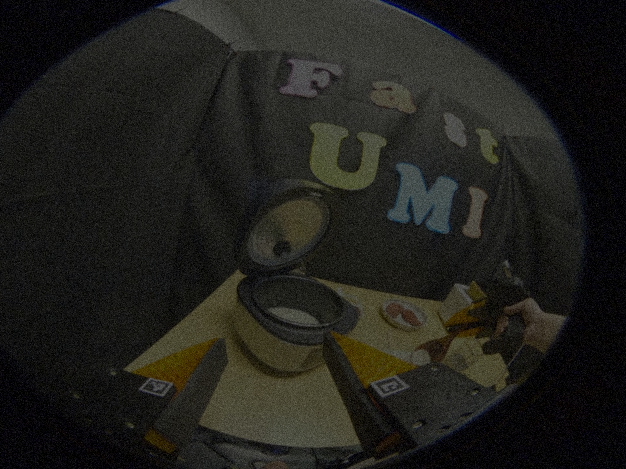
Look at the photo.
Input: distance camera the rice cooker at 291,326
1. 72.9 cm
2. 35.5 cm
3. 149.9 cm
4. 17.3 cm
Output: 2. 35.5 cm
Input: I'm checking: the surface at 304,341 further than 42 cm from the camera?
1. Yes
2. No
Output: 2. No
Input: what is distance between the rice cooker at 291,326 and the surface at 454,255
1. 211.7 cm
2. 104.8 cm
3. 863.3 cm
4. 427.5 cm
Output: 2. 104.8 cm
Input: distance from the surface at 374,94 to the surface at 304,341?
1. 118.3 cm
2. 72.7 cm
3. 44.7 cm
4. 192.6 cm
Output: 1. 118.3 cm
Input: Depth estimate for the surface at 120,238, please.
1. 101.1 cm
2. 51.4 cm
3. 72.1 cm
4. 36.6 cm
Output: 2. 51.4 cm
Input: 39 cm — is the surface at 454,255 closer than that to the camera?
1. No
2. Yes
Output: 1. No
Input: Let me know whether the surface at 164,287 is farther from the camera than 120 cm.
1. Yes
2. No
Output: 2. No
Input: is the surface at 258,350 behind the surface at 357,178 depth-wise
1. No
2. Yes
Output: 1. No
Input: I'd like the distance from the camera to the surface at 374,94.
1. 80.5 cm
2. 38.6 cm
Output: 1. 80.5 cm
